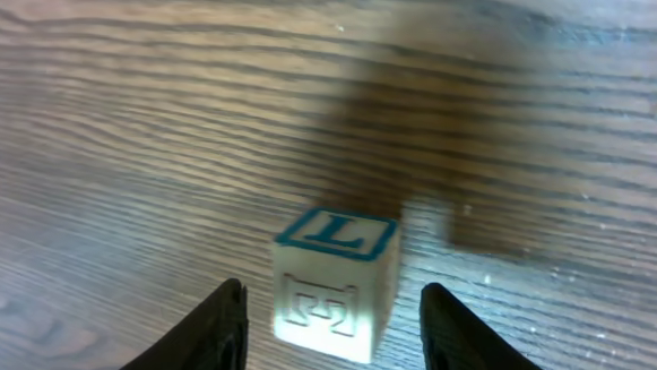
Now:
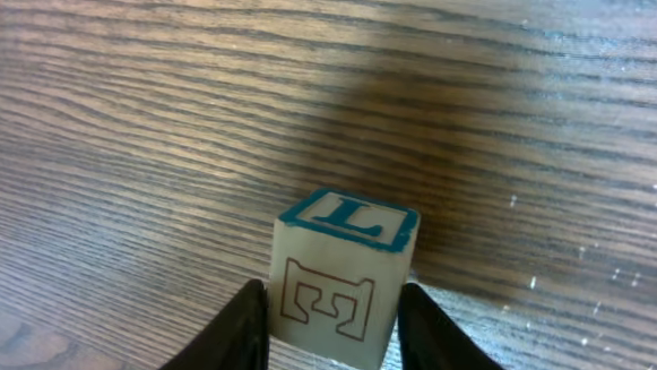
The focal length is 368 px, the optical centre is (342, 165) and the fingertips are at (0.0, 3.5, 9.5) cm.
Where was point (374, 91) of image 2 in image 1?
[344, 116]
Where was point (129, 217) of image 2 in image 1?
[144, 226]
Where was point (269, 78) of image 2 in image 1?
[257, 106]
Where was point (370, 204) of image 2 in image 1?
[356, 218]
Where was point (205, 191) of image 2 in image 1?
[206, 203]
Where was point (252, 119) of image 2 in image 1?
[244, 140]
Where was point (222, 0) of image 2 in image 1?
[214, 38]
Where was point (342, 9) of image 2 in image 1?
[316, 46]
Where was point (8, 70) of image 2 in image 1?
[35, 99]
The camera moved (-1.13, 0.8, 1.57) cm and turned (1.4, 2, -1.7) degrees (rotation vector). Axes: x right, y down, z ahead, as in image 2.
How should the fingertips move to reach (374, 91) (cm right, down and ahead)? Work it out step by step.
Match in image 1: (344, 116)
Lens distortion: small
Corrected for the turn = (344, 116) rotated by (-1.4, -2, 1.7) degrees = (332, 125)
Disparity in x = 332 − 374 = -42 px
Pixels from centre = 332 − 342 = -10 px
Depth = (focal length × move right − pixels from centre × move ahead) ÷ disparity = (368 × (-1.13) − (-10) × 1.57) ÷ (-42) = (-415.84 − (-15.7)) ÷ (-42) = -400.14 ÷ (-42) = 9.5 cm
Right of the camera = (x − centre x) × depth ÷ focal length = (374 − 342) × 9.5 ÷ 368 = 0.8 cm
Down from the camera = (y − centre y) × depth ÷ focal length = (91 − 165) × 9.5 ÷ 368 = -1.9 cm
From the fingertips = (right, down, depth) − fingertips = (0.8, -1.9, 9.5) − (0.0, 3.5, 9.5) = (0.8, -5.4, 0.0) cm
Between the fingers? no
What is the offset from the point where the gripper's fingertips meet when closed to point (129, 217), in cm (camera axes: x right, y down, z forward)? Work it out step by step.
Match in image 1: (144, 226)
Lens distortion: small
Corrected for the turn = (144, 226) rotated by (-1.4, -2, 1.7) degrees = (124, 230)
Disparity in y = 230 − 217 = 13 px
Pixels from centre = 230 − 165 = 65 px
Depth = (focal length × move down − pixels from centre × move ahead) ÷ disparity = (368 × 0.8 − 65 × 1.57) ÷ 13 = (294.4 − 102.05) ÷ 13 = 192.35 ÷ 13 = 14.8 cm
Right of the camera = (x − centre x) × depth ÷ focal length = (129 − 342) × 14.8 ÷ 368 = -8.6 cm
Down from the camera = (y − centre y) × depth ÷ focal length = (217 − 165) × 14.8 ÷ 368 = 2.1 cm
From the fingertips = (right, down, depth) − fingertips = (-8.6, 2.1, 14.8) − (0.0, 3.5, 9.5) = (-8.6, -1.4, 5.3) cm
Between the fingers? no
